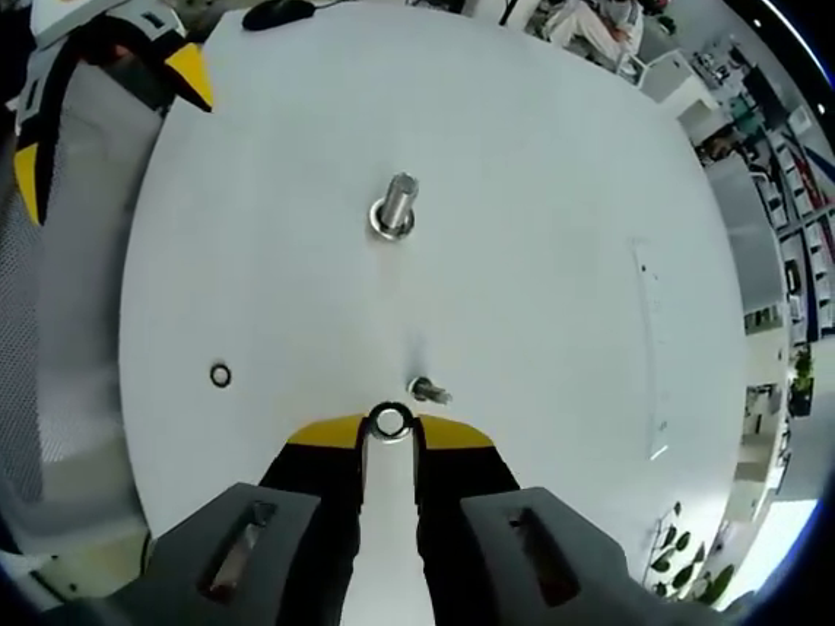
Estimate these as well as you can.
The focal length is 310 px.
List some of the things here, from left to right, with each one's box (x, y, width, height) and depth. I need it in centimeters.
- metal bolt: [369, 174, 50, 67], 22.0 cm
- metal bolt: [407, 376, 46, 28], 20.1 cm

